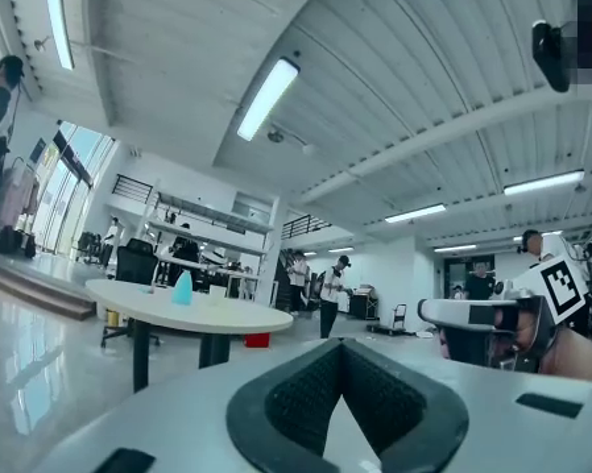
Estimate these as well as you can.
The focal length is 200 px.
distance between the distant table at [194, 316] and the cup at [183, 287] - 0.23 metres
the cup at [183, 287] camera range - 0.81 metres
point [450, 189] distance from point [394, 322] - 3.47 metres
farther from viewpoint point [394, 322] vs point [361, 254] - point [361, 254]
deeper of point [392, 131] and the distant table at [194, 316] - point [392, 131]
